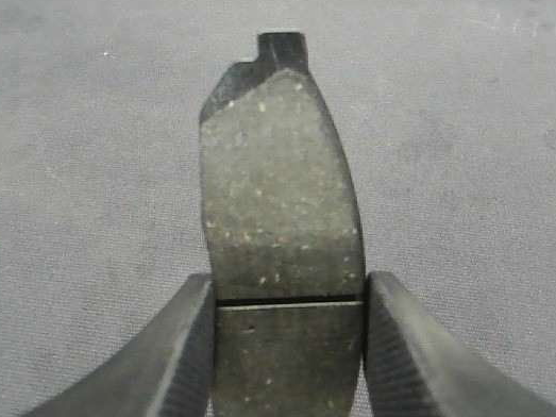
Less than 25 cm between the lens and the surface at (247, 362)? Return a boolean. True
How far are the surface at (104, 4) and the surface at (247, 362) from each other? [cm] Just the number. 51.3
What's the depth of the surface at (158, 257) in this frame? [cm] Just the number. 35.6
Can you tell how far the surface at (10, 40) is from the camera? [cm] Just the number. 50.3
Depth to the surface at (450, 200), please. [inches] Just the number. 14.9
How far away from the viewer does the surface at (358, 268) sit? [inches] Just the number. 4.4
